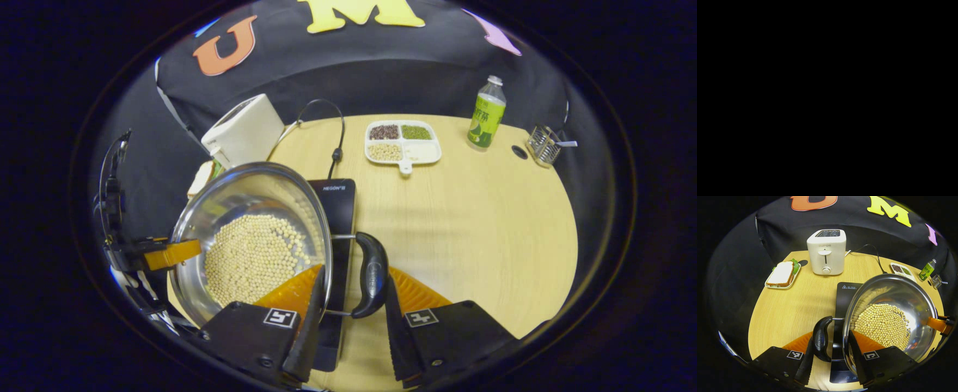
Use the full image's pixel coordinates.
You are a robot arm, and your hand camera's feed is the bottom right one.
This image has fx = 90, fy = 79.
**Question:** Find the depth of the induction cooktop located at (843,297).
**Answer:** 22.2 centimeters

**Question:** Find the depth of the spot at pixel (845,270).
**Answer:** 35.6 centimeters

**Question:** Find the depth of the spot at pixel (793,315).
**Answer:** 24.5 centimeters

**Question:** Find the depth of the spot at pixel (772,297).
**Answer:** 28.2 centimeters

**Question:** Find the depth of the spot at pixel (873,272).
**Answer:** 34.7 centimeters

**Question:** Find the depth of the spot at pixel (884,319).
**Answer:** 17.3 centimeters

